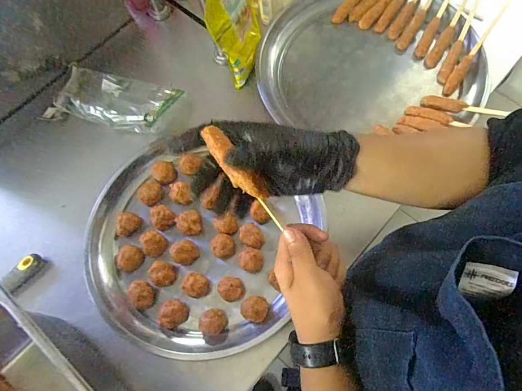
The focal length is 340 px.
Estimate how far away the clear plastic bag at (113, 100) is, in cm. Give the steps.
Opposite edges: (59, 91), (172, 117)
True size ≈ 22.0 cm
Size in pixels = √((172 − 59)² + (117 − 91)²) = 116 px
Distance = focal length × true size / size in pixels = 340 × 22.0 / 116 = 64.5 cm
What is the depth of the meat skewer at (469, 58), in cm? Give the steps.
Opposite edges: (507, 0), (447, 96)
True size ≈ 21.9 cm
Size in pixels = √((507 − 447)² + (96 − 0)²) = 113 px
Distance = focal length × true size / size in pixels = 340 × 21.9 / 113 = 65.9 cm
